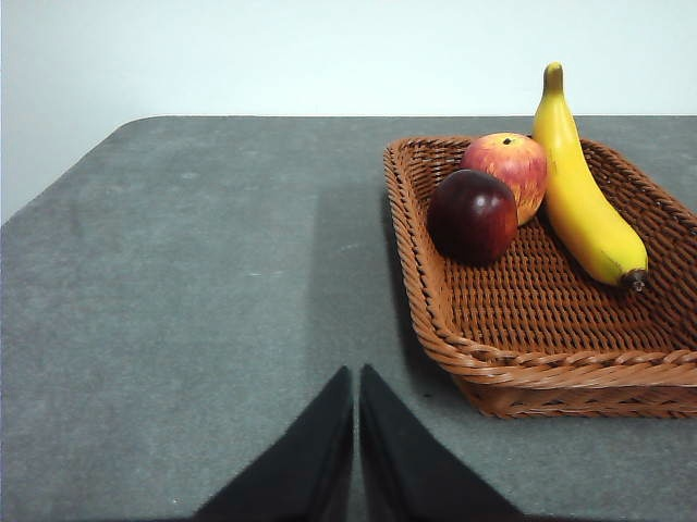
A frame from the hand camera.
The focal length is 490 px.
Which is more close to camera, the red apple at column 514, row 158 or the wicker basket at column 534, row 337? The wicker basket
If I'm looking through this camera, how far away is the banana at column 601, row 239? 33cm
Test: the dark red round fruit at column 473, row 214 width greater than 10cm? No
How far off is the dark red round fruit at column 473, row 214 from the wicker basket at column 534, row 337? 9cm
